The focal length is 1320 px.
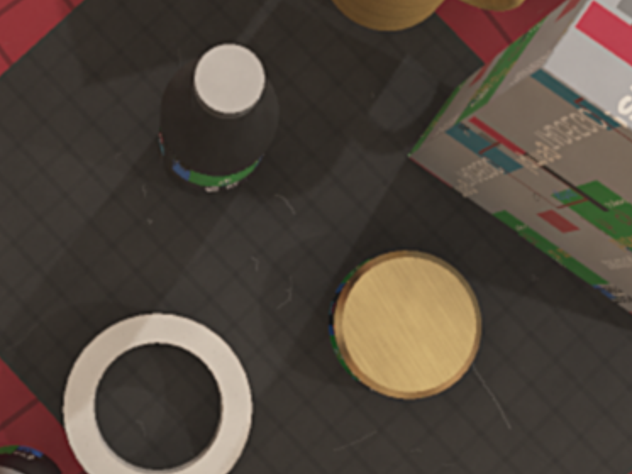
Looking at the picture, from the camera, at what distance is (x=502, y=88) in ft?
1.975

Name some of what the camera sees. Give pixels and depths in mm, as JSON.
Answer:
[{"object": "can", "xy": [405, 324], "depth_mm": 769}]

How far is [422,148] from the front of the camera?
2.520 feet

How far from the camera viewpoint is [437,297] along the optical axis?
77.2cm

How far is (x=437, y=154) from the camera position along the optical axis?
0.761 m

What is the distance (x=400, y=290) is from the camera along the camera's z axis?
0.770 meters

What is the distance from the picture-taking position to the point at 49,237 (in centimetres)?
78.2
